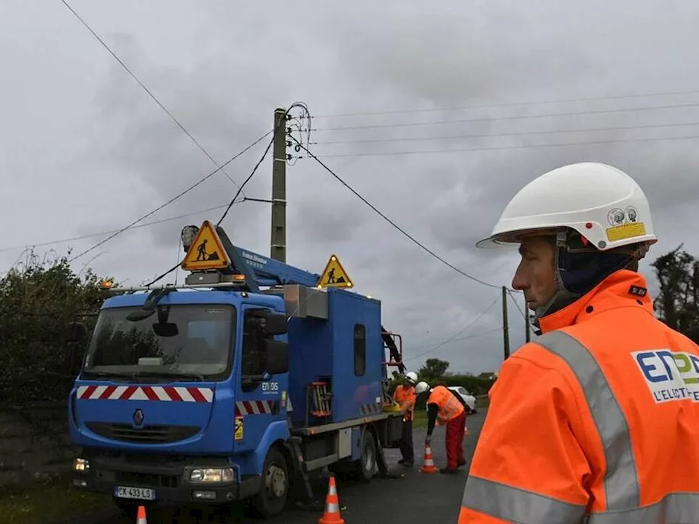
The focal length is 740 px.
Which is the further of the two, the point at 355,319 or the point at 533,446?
the point at 355,319

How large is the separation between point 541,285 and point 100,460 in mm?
7103

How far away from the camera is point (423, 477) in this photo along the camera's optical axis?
12.8 meters

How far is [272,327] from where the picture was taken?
825 centimetres

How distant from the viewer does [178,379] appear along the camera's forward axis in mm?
7879

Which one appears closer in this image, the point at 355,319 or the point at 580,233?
the point at 580,233

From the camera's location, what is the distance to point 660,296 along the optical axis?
34968mm

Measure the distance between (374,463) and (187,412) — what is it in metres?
5.36

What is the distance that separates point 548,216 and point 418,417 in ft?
96.6

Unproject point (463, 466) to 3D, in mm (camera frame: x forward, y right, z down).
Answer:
(14080, 2174, 3916)

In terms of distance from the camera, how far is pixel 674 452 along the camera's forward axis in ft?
5.25

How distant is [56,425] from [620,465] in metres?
10.7

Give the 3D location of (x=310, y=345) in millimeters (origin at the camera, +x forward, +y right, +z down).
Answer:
(9980, -533, 1135)

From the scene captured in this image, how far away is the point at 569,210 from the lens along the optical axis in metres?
2.04

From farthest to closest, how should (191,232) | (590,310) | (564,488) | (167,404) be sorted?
1. (191,232)
2. (167,404)
3. (590,310)
4. (564,488)

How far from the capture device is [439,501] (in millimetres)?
10312

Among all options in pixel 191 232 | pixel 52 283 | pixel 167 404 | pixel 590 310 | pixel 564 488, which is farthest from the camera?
pixel 52 283

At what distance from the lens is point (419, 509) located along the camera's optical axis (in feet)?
31.7

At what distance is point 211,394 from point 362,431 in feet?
14.6

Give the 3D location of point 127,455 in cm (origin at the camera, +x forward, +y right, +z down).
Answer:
(802, -241, 210)

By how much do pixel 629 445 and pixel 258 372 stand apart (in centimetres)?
684

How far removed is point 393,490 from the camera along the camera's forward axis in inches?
449

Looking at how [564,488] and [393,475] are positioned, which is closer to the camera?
[564,488]
